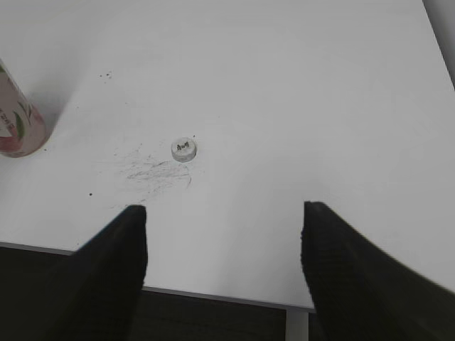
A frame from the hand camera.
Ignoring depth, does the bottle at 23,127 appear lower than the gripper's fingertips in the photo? No.
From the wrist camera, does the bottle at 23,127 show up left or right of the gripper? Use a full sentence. To line up with the bottle at 23,127, the gripper must shift left.
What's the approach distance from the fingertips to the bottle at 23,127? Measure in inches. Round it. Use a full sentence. Only counting the approach direction, the bottle at 23,127 is forward of the fingertip plane by 11 inches.
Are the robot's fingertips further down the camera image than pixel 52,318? No.
